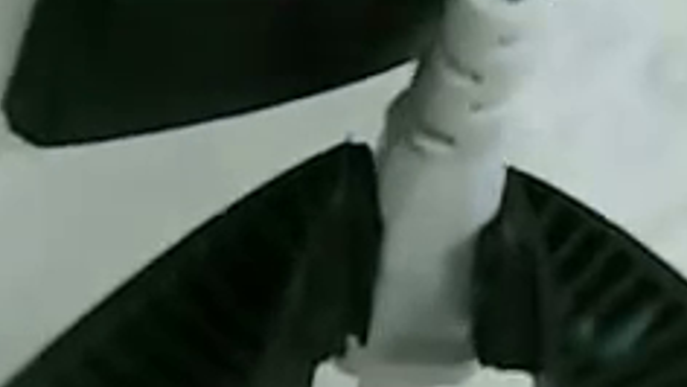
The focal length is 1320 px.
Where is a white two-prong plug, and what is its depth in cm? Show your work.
Location: (441, 132)
Opposite edges: (378, 173), (500, 199)
Apparent span = sqrt((500 - 378)^2 + (199 - 173)^2) = 125 px
Actual span ≈ 1.2 cm
Depth = focal length * actual span / apparent span = 1320 * 1.2 / 125 = 12.7 cm
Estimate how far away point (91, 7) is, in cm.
9.3
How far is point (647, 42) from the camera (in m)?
0.239
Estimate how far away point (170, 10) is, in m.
0.097
